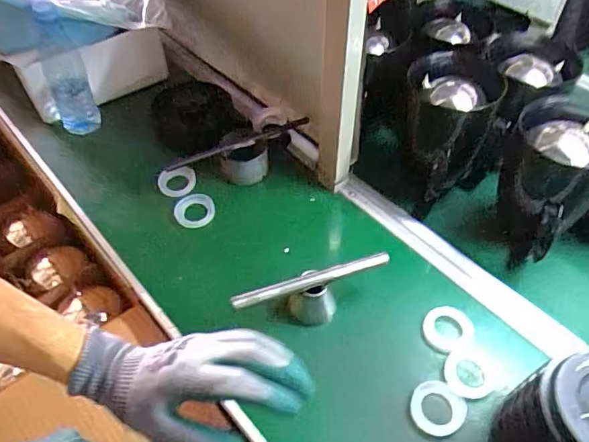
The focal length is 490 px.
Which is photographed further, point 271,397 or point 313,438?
point 313,438

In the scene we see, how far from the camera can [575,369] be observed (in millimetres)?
466

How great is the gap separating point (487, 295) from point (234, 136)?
1.502 feet

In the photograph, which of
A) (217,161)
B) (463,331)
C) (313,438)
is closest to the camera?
(313,438)

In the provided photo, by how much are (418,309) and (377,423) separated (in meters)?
0.154

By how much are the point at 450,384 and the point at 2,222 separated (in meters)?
0.759

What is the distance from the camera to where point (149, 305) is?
656 mm

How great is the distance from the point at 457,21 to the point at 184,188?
508 millimetres

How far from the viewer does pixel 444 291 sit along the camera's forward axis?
662mm

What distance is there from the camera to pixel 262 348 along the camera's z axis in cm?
39.8

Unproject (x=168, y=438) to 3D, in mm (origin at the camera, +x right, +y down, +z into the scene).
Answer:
(-94, 161, 367)

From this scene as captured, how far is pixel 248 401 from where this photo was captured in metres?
0.363

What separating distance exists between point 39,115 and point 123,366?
669 millimetres

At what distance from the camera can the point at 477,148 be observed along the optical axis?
2.346 feet

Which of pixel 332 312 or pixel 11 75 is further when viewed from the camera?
pixel 11 75

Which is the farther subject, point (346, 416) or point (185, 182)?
point (185, 182)

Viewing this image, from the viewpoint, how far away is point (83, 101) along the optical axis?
0.878 metres

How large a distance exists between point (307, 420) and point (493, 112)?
0.458m

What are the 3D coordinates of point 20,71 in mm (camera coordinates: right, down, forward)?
(-468, -255, 844)

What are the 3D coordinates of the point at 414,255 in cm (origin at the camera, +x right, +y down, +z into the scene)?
(17.1, 4.9, 70.7)

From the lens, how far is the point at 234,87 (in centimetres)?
92.9

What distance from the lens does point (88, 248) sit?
78.4 cm

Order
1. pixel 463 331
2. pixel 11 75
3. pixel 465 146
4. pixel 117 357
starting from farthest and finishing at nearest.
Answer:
pixel 11 75, pixel 465 146, pixel 463 331, pixel 117 357
